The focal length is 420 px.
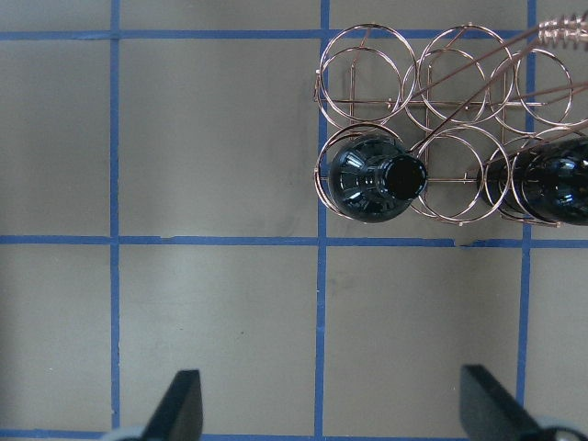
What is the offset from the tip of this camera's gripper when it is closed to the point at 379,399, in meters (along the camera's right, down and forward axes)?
(0.085, 0.156, 0.346)

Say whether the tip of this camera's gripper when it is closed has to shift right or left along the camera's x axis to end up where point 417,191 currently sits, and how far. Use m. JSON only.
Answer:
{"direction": "right", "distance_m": 0.056}

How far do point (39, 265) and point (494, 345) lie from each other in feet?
1.798

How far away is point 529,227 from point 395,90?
222mm

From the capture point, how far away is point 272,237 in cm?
49.9

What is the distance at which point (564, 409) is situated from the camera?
1.646 ft

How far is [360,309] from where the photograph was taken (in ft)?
1.643

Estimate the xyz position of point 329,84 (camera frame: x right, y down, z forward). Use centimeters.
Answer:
(3.4, -15.4, 48.9)

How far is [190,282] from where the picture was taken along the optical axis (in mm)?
503

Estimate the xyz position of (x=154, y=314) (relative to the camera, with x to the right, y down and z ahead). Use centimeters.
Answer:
(-17.2, 11.6, 50.5)

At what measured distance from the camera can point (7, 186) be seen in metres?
0.501

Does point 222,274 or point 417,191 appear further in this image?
point 222,274

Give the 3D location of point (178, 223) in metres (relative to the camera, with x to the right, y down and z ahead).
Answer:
(-0.142, 0.007, 0.500)

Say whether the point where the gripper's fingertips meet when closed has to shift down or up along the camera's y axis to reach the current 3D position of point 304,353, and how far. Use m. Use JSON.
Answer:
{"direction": "down", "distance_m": 0.101}

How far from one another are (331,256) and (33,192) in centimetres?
36.0

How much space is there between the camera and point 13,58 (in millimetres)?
494

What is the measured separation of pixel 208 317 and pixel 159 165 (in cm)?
18.8

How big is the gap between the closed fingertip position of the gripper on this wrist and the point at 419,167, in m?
0.130

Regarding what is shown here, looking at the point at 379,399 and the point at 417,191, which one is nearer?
the point at 417,191

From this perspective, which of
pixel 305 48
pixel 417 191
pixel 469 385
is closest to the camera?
pixel 469 385

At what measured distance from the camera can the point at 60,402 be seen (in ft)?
1.681

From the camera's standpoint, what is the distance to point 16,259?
19.88 inches

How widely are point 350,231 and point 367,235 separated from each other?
21 millimetres

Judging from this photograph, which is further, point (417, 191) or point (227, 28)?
point (227, 28)

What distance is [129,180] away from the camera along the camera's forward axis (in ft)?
1.635

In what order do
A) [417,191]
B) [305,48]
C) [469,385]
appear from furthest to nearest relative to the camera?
[305,48], [417,191], [469,385]

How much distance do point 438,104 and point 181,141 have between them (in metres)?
0.301
